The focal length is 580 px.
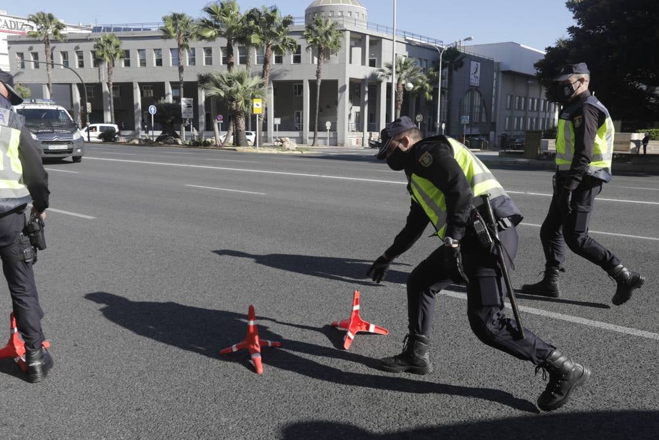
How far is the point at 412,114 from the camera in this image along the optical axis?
218 ft

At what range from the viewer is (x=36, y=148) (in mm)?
3421

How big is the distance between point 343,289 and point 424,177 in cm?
241

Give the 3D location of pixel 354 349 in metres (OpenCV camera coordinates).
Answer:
(0.17, 0.89, 3.99)

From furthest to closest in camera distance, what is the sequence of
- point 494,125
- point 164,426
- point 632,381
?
1. point 494,125
2. point 632,381
3. point 164,426

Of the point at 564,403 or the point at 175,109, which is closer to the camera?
the point at 564,403

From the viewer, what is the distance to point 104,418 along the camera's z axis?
3.00 meters

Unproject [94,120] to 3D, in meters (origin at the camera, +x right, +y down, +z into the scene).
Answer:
(-27.92, -11.77, 68.66)

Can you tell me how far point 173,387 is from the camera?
336 centimetres

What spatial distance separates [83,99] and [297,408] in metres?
71.7

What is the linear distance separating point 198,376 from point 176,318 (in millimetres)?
1141

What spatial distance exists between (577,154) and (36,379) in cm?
436

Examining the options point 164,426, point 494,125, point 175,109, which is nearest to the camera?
point 164,426

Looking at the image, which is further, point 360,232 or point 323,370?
point 360,232

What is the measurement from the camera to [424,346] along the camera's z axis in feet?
11.8

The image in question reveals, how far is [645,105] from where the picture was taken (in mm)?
22948

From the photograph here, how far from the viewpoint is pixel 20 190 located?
10.8 ft

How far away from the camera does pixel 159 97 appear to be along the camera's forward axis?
66867 mm

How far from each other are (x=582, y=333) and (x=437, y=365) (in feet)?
4.13

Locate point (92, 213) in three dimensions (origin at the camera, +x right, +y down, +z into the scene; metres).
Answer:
(-3.93, -0.11, 9.54)

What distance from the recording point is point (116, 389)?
10.9 ft

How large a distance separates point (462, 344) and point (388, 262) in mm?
787

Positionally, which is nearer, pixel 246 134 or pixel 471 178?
pixel 471 178
